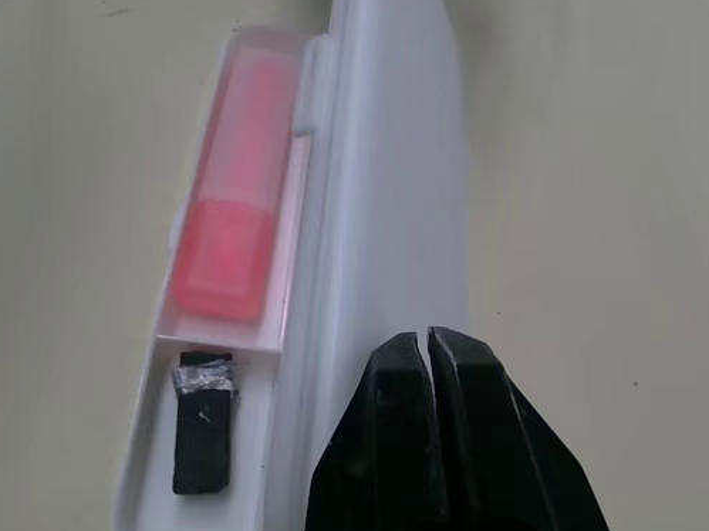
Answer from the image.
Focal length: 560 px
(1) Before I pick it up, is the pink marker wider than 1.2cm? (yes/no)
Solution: Yes
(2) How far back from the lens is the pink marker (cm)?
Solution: 17
